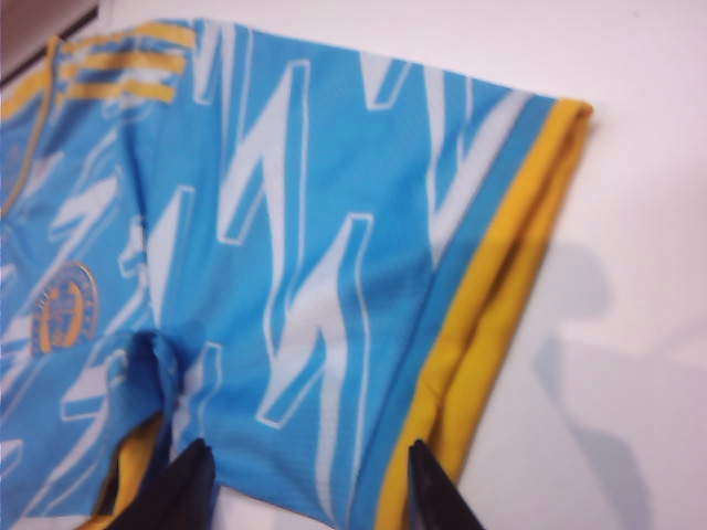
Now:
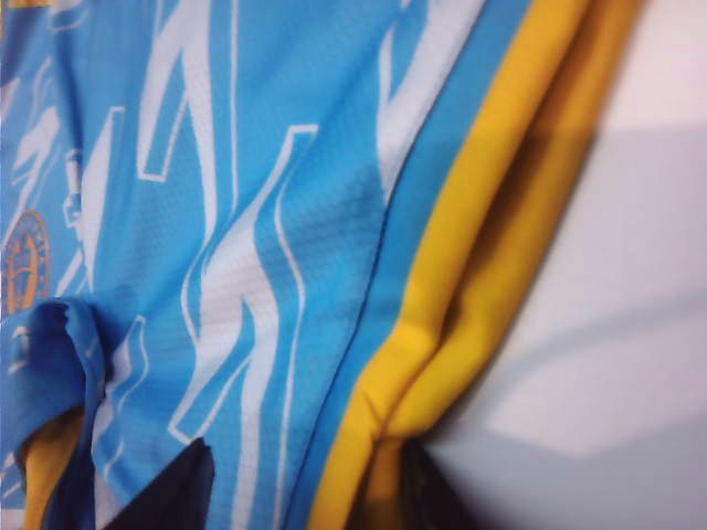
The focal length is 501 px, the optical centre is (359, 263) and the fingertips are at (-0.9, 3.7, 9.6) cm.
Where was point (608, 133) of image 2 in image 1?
[555, 243]
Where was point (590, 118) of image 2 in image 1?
[546, 234]
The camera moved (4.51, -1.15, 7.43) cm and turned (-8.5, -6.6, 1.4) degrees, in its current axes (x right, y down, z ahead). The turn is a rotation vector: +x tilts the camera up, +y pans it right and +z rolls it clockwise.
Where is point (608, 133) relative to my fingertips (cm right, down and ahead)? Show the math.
In image 1: (555, 243)
Lens distortion: small
With the camera's turn undone = (555, 243) rotated by (8.5, 6.6, -1.4) degrees = (628, 158)
Disparity in y = 158 - 133 = 25 px
Pixels from centre = 158 - 263 = -105 px
Depth = (focal length × move down - pixels from centre × move ahead) / disparity = (501 × (-1.15) - (-105) × 7.43) / 25 = (-576.15 - (-780.15)) / 25 = 204 / 25 = 8.2 cm
Right of the camera = (x - centre x) × depth / focal length = (608 - 359) × 8.2 / 501 = 4.1 cm
Down from the camera = (y - centre y) × depth / focal length = (133 - 263) × 8.2 / 501 = -2.1 cm
Offset = (right, down, depth) - fingertips = (4.1, -2.1, 8.2) - (-0.9, 3.7, 9.6) = (5.0, -5.8, -1.4) cm
Would the fingertips close on that exact spot? no
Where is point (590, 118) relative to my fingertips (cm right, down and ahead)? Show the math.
In image 1: (546, 234)
Lens distortion: small
With the camera's turn undone = (546, 234) rotated by (8.5, 6.6, -1.4) degrees = (618, 149)
Disparity in y = 149 - 118 = 31 px
Pixels from centre = 149 - 263 = -114 px
Depth = (focal length × move down - pixels from centre × move ahead) / disparity = (501 × (-1.15) - (-114) × 7.43) / 31 = (-576.15 - (-847.02)) / 31 = 270.87 / 31 = 8.7 cm
Right of the camera = (x - centre x) × depth / focal length = (590 - 359) × 8.7 / 501 = 4.0 cm
Down from the camera = (y - centre y) × depth / focal length = (118 - 263) × 8.7 / 501 = -2.5 cm
Offset = (right, down, depth) - fingertips = (4.0, -2.5, 8.7) - (-0.9, 3.7, 9.6) = (4.9, -6.2, -0.9) cm
Would the fingertips close on that exact spot? no
